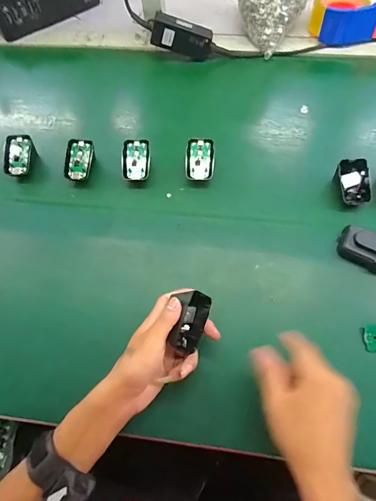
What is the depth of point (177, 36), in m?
0.62
